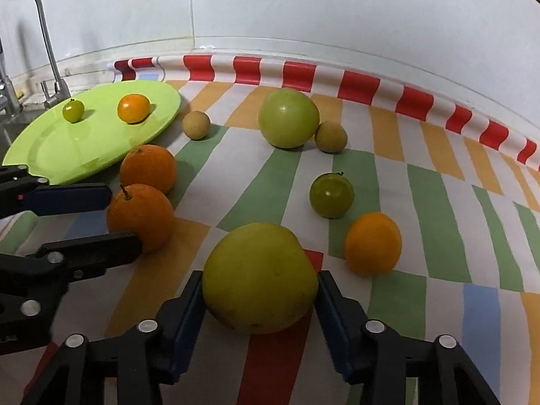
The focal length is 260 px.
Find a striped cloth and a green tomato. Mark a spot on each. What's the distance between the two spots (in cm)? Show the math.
Striped cloth: pixel (447, 212), depth ≈ 16.8 cm
Green tomato: pixel (331, 194), depth ≈ 15.0 cm
Gap across the image ≈ 10.7 cm
Depth gap = 16.8 - 15.0 = 1.8 cm
Total distance = √(gap across the image² + depth gap²) = √(10.7² + 1.8²) = 10.9 cm
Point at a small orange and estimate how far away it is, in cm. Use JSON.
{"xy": [373, 248], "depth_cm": 12.1}
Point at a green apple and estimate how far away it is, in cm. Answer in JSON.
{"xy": [288, 117], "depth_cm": 18.5}
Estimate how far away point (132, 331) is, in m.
0.070
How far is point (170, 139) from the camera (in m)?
0.221
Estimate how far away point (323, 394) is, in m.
0.093
